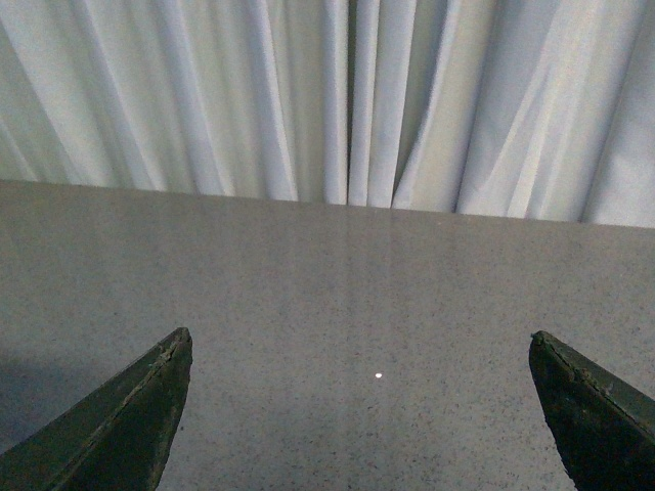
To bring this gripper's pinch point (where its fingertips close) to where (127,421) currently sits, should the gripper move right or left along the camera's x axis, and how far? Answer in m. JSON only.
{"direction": "left", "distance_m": 0.043}

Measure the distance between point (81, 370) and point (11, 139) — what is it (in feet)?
1.971

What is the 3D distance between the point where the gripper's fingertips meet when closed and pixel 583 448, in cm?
5.1

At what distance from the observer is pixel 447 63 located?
516 millimetres

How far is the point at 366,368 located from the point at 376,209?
333mm

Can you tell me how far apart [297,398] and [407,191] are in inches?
14.96

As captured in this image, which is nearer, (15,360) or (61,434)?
(61,434)

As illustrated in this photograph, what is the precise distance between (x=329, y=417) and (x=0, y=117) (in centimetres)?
81.6

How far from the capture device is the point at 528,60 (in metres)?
0.471

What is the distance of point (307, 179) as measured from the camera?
69.0cm

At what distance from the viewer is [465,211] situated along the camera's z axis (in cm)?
62.6

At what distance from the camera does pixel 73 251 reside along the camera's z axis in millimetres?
586

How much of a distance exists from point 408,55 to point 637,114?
29.0cm

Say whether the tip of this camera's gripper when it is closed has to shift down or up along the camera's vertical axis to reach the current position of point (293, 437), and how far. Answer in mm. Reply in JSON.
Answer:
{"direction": "down", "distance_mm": 130}

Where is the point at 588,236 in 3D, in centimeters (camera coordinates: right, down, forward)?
(36.6, -1.9, 56.6)

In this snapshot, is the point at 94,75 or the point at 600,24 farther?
the point at 94,75

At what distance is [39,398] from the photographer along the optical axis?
0.377 m

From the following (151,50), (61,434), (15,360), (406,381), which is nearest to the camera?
(61,434)

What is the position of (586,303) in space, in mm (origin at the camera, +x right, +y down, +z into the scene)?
(289, 59, 450)

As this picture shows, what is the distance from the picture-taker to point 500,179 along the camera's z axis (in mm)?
574

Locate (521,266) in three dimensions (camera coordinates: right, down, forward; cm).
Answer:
(24.5, 2.0, 51.4)

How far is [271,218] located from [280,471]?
41.9 centimetres

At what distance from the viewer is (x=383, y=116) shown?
564mm

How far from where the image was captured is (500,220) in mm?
614

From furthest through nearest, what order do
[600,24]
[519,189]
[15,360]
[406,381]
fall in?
[519,189] → [600,24] → [15,360] → [406,381]

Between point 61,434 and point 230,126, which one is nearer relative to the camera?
point 61,434

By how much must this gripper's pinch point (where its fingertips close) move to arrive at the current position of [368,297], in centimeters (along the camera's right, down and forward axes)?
(4.0, 3.2, 37.8)
